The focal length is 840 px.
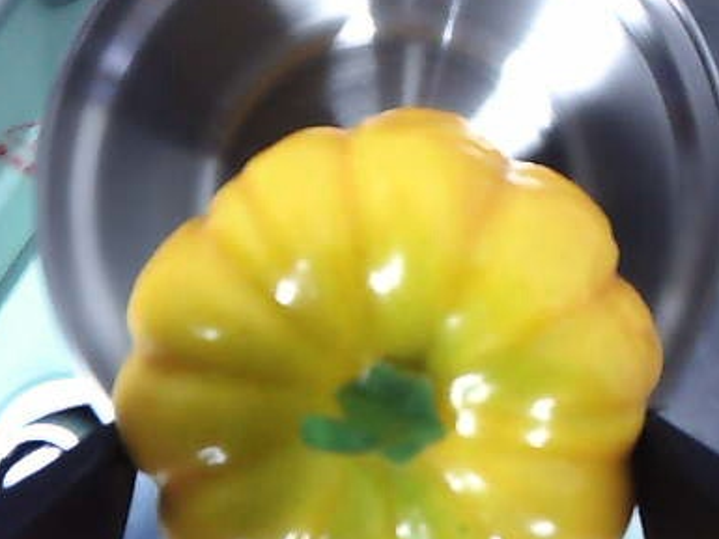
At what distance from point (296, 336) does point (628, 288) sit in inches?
1.92

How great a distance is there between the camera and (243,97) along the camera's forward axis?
0.220 metres

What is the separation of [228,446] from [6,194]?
171 millimetres

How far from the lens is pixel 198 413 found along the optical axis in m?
0.109

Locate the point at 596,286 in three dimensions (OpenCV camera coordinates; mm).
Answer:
(32, 2, 114)

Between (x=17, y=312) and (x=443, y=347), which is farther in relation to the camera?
(x=17, y=312)

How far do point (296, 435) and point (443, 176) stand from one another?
39 millimetres

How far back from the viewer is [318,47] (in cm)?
21.7

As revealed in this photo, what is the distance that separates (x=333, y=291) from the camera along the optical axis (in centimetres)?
10.8

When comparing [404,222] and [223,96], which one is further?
[223,96]

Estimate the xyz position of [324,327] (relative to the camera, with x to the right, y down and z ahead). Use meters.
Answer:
(-0.005, 0.007, 0.108)

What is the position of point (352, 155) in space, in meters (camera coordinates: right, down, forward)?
(-0.001, -0.016, 0.115)

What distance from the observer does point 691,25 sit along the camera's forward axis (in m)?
0.179

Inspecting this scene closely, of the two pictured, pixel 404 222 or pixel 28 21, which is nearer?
pixel 404 222

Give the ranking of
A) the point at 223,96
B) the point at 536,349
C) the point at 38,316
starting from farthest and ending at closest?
the point at 38,316, the point at 223,96, the point at 536,349

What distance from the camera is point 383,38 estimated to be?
215 mm

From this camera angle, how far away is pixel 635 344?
11.4 cm

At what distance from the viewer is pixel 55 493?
0.325 ft

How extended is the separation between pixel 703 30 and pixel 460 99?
0.525ft

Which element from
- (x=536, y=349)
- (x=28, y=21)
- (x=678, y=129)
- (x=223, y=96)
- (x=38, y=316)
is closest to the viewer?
(x=536, y=349)

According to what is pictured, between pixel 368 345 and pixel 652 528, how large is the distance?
0.044m

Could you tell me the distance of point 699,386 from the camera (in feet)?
1.061

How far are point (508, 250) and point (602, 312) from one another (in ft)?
0.052
